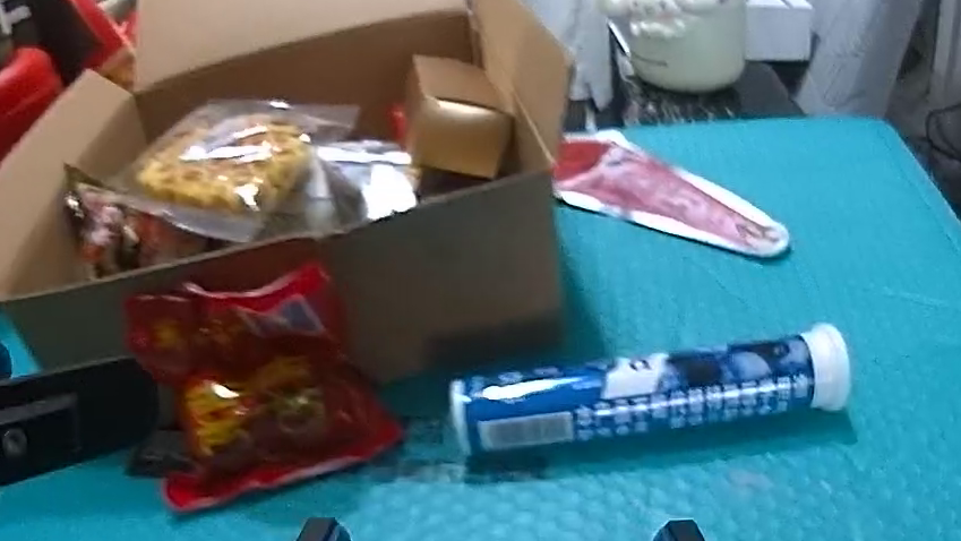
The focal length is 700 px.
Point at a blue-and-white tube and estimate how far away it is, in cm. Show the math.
Position in the image: (648, 392)
Opposite edges: (643, 354), (655, 432)
Size in pixels = sqrt((655 - 643)^2 + (432 - 354)^2) = 79 px
Real size ≈ 2.8 cm
Distance = focal length * real size / size in pixels = 700 * 2.8 / 79 = 24.8 cm
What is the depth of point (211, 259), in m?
0.230
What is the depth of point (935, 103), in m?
1.547
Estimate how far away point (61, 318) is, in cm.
23.7
